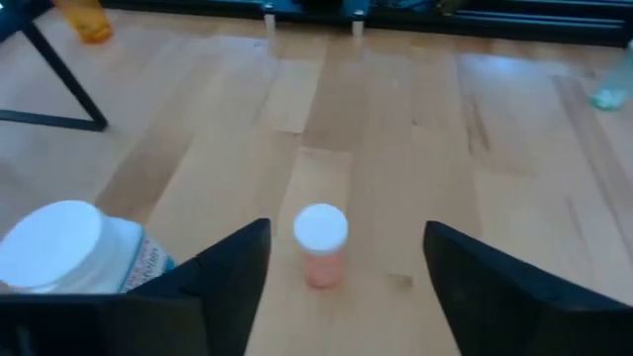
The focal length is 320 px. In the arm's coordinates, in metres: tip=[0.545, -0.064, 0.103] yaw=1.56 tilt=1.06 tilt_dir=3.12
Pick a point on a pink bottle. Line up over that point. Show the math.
Pink bottle: pixel (320, 244)
Going straight down, the gripper lands at: (335, 326)
Offset right in the picture ≈ -0.009 m
Offset up in the picture ≈ 0.020 m
Picture right, in the arm's axes = (cos(yaw), sin(yaw)) = (cos(1.56), sin(1.56)) = (0.011, 1.000)
Picture up, in the arm's axes = (-sin(yaw), cos(yaw)) = (-1.000, 0.011)
Move = offset right × picture right + offset up × picture up = -0.009 × (0.011, 1.000) + 0.020 × (-1.000, 0.011) = (-0.020, -0.009) m
Goal = tip + move = (0.545, -0.064) + (-0.020, -0.009) = (0.525, -0.073) m
Length of the move = √((-0.020)² + (-0.009)²) = 0.022 m
Lined up before the move (within 0.02 m)? 0.022 ≥ 0.02, so no
